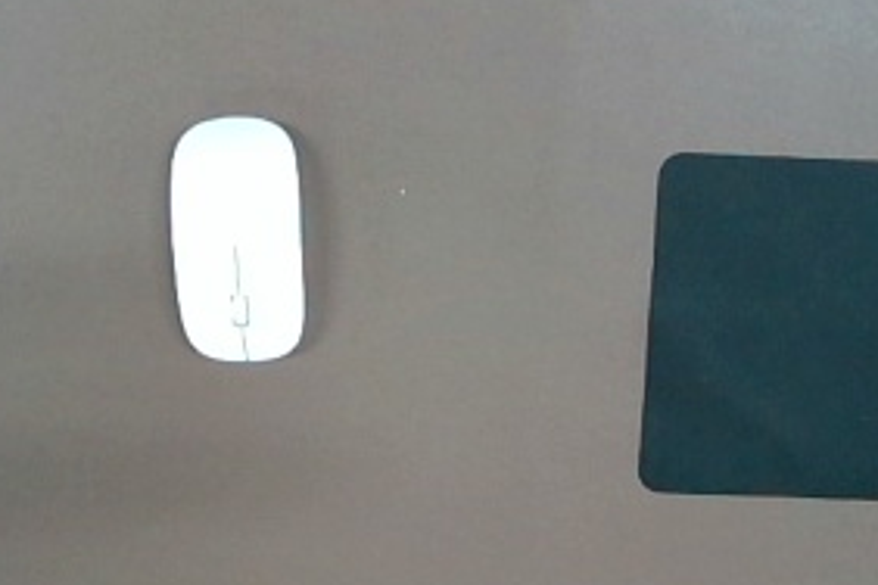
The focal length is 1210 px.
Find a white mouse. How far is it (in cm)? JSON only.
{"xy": [235, 178], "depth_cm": 54.6}
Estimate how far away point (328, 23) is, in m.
0.54
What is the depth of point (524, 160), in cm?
55.3
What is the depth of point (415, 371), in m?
0.57
